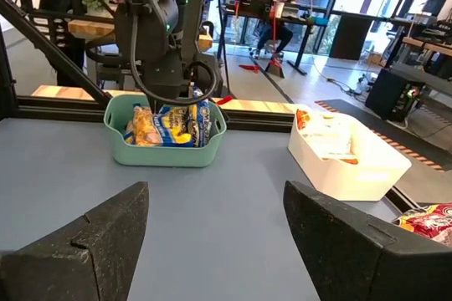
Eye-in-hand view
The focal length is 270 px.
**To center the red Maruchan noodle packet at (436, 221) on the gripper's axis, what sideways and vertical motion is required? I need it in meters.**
Right 0.263 meters and down 0.129 meters.

